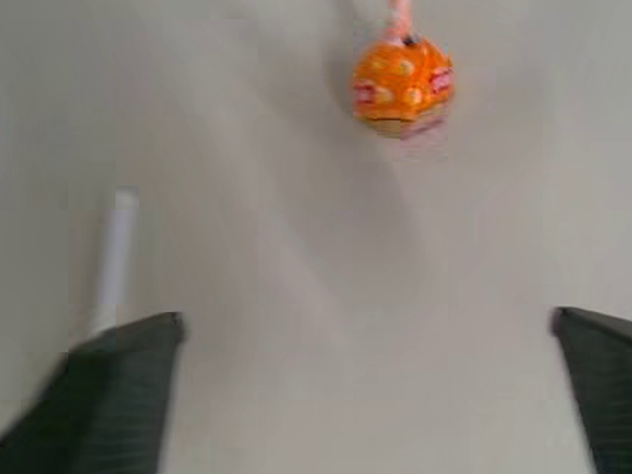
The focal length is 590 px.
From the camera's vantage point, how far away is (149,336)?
0.082 meters

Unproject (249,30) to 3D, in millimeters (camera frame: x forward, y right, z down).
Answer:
(182, -20, -62)

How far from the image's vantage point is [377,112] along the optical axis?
0.160 m

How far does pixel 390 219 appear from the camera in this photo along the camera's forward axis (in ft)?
0.530

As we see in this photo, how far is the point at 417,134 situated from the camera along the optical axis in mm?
168

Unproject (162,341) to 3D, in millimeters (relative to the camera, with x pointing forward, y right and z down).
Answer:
(86, -23, 15)

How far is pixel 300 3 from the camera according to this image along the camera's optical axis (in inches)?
7.17

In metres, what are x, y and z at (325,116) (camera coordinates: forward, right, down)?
(0.173, 0.003, -0.035)

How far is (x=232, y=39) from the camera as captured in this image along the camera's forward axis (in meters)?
0.182

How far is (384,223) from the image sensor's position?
161mm

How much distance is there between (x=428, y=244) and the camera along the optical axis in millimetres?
157

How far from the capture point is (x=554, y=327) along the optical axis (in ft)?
0.330
